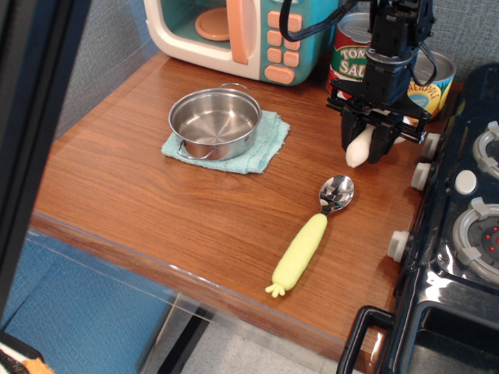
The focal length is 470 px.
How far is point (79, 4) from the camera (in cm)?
15.4
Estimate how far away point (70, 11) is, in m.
0.152
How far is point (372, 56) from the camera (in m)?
0.407
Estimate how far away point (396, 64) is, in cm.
40.2
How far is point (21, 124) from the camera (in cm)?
15.6
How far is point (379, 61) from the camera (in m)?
0.404
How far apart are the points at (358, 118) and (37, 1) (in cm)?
36.6
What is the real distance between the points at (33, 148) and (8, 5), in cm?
4.6
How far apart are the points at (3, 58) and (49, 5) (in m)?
0.022
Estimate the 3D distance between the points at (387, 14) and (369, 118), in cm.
10.2
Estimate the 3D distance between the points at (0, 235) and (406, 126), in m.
0.365
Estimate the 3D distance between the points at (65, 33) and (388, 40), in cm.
31.1
